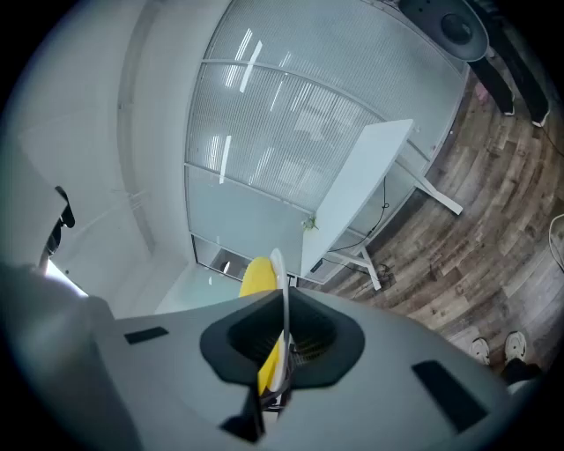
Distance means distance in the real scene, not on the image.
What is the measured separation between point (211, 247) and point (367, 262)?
98.17 inches

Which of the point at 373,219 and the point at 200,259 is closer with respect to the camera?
the point at 373,219

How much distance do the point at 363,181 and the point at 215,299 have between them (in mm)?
2809

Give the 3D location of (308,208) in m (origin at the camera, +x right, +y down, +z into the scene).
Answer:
(0.271, -0.162, 1.367)

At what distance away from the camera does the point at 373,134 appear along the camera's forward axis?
691mm

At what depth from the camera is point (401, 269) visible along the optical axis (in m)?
0.95

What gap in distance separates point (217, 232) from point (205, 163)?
3.154 feet

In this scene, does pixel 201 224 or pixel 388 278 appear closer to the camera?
pixel 388 278

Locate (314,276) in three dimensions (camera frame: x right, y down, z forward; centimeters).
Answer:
(50.4, 84.4, 203.4)

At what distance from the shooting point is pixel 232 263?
2.59 m

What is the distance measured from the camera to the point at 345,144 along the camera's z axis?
96.9 cm

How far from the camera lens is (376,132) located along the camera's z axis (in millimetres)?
651

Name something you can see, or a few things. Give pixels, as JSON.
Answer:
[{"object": "plate", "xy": [282, 281]}]

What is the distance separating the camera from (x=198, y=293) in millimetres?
2111

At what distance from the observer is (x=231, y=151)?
3.808ft

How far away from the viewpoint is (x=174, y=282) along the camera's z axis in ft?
6.91

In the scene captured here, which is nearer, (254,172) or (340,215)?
(340,215)

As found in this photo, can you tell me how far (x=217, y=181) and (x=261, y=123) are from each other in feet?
2.52
